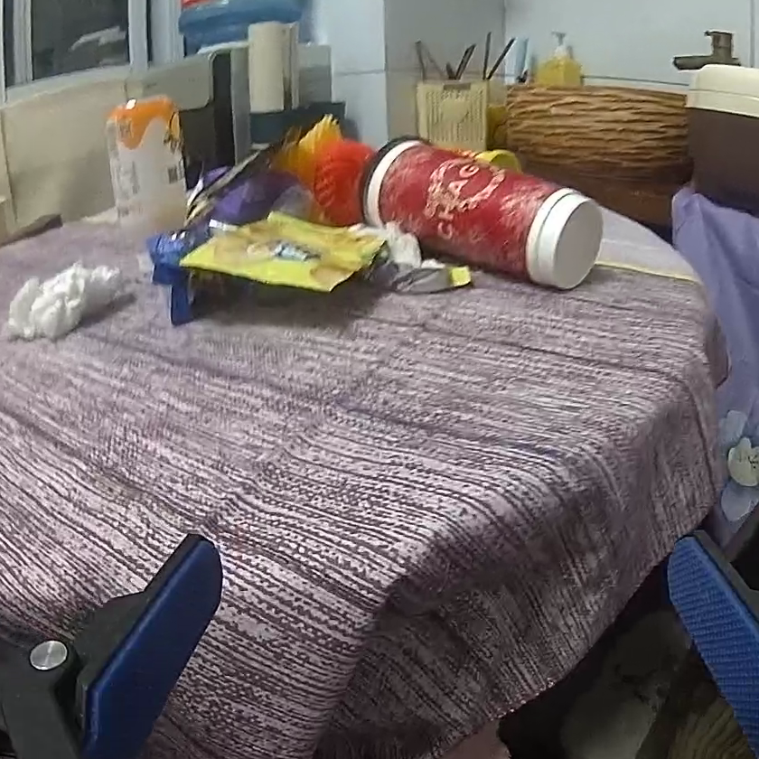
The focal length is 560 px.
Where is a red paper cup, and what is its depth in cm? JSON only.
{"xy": [495, 218], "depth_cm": 34.4}
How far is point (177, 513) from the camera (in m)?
0.17
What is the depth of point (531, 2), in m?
1.07
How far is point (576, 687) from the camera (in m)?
0.55
